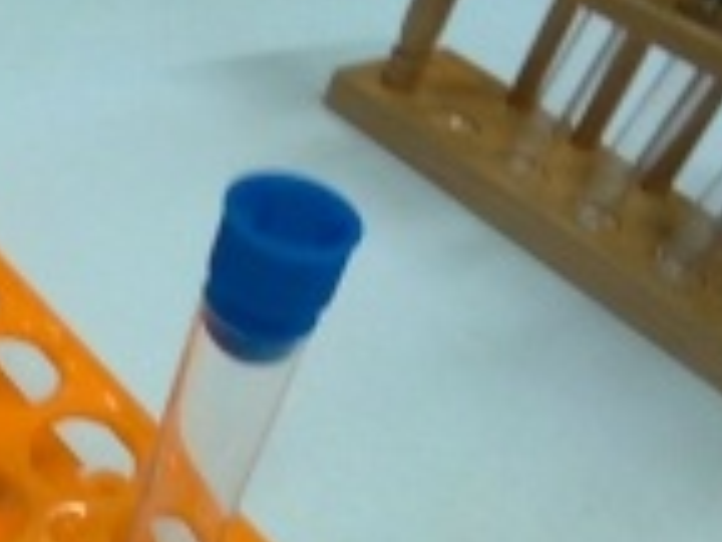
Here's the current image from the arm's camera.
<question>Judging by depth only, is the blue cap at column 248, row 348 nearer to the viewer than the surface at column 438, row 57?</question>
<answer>yes</answer>
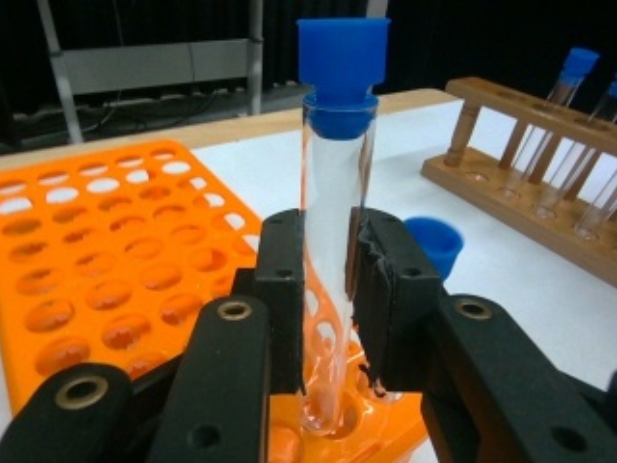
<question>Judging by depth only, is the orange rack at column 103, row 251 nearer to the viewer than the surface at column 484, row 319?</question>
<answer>no</answer>
